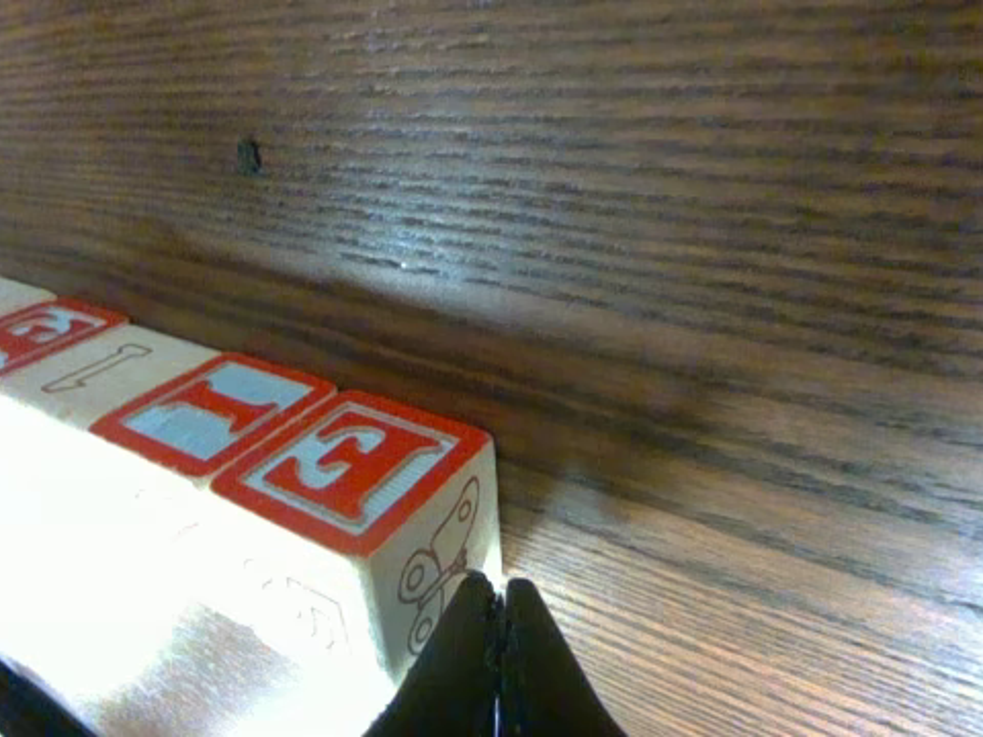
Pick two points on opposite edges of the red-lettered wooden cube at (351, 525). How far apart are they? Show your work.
True span ≈ 4.6 cm
Edge pixels: (216, 480), (498, 574)
Span in the image = sqrt((498 - 216)^2 + (574 - 480)^2) = 297 px
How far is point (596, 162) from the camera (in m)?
0.072
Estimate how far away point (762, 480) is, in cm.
7.8
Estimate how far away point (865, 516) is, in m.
0.073
